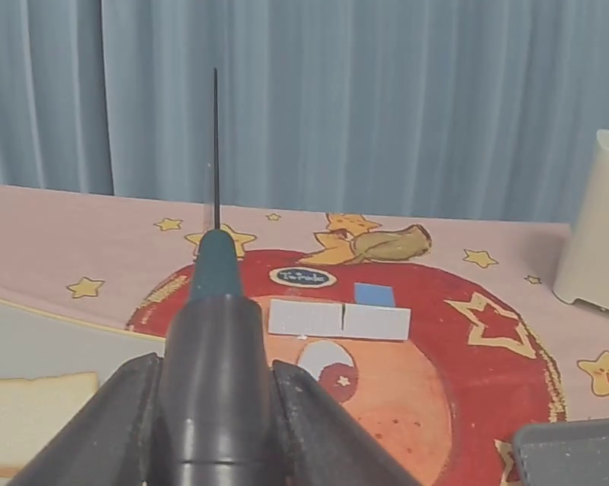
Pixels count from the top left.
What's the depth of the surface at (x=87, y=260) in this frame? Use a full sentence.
The distance from the camera to the surface at (x=87, y=260) comes out to 0.397 m.

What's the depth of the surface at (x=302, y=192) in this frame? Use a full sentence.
The distance from the camera to the surface at (x=302, y=192) comes out to 1.071 m.

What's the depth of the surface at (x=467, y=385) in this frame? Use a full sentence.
The distance from the camera to the surface at (x=467, y=385) comes out to 0.300 m.

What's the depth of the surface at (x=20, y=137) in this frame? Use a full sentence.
The distance from the camera to the surface at (x=20, y=137) comes out to 1.003 m.

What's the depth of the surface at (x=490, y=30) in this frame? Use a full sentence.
The distance from the camera to the surface at (x=490, y=30) comes out to 0.860 m.

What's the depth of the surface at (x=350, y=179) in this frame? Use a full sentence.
The distance from the camera to the surface at (x=350, y=179) comes out to 1.044 m.

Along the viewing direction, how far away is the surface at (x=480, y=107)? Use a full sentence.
The surface at (x=480, y=107) appears at a camera distance of 0.958 m.

